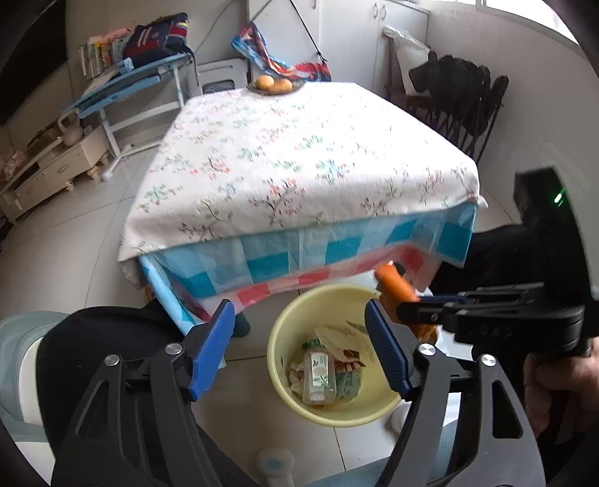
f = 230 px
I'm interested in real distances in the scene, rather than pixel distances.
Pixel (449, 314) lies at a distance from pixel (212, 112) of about 50.8 cm.
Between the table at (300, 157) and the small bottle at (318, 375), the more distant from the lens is the small bottle.
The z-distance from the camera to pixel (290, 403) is 23.8 cm.
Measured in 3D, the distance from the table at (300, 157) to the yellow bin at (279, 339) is 25.1 cm.
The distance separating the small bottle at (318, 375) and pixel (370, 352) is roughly 13.6 cm.
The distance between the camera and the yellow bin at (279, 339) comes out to 31.8 cm.
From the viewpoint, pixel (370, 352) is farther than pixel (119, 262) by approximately 23.0 cm.
